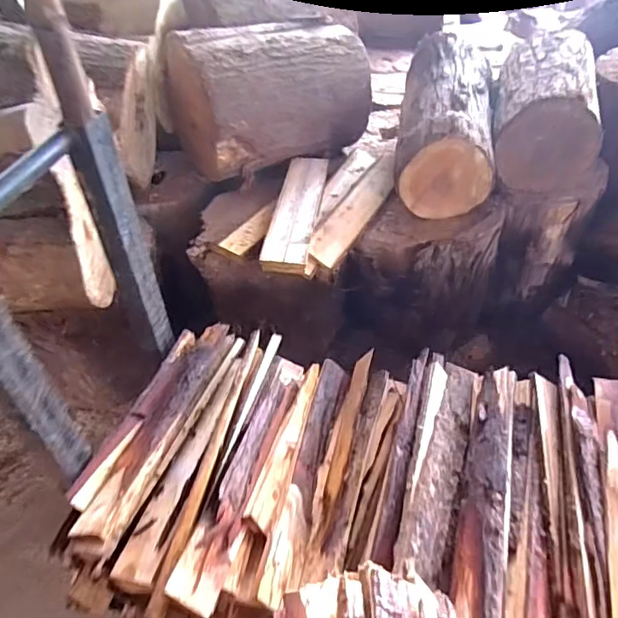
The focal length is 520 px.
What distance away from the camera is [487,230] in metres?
1.37

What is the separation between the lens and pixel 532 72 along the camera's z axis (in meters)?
1.42

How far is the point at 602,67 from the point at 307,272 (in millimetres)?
1142

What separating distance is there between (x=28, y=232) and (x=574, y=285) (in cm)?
146.2

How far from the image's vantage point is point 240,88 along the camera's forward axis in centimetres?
137.5

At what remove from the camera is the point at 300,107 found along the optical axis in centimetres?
148.2

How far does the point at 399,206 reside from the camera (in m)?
1.51

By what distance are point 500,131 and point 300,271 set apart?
2.232 ft

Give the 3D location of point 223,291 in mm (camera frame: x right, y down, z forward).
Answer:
(-229, -47, 1376)

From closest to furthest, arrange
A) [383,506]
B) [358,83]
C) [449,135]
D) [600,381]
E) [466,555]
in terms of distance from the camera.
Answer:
[466,555]
[383,506]
[600,381]
[449,135]
[358,83]

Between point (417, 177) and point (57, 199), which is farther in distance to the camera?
point (417, 177)

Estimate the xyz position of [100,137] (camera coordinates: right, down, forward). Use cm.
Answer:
(-32.6, -26.8, 80.7)

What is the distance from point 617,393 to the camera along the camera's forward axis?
957 millimetres

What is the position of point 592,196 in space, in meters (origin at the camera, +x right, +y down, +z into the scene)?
(0.820, -0.324, 1.490)

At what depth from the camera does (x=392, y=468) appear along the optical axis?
33.75 inches

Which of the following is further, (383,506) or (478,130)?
(478,130)

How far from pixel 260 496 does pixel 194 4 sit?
1.58m

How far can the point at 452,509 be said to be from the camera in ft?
2.76

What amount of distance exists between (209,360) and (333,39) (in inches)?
40.96

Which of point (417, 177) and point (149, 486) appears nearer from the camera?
point (149, 486)

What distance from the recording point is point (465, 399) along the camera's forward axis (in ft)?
3.25

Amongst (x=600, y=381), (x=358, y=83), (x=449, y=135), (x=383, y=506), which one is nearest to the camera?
(x=383, y=506)

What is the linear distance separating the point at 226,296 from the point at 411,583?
969mm
